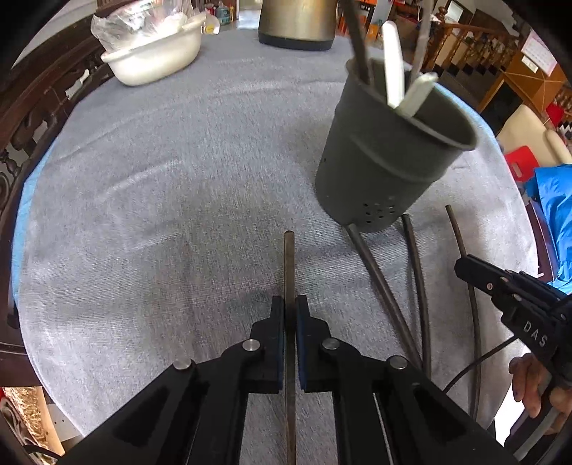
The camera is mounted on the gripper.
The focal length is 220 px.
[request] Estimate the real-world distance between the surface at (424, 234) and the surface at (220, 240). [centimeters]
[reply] 16.8 centimeters
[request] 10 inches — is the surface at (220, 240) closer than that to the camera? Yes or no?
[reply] yes
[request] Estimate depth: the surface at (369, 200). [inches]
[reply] 5.1 inches
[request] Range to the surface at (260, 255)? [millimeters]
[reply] 145 millimeters
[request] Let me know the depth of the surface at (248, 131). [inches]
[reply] 7.4 inches
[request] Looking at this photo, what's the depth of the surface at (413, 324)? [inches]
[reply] 5.4 inches
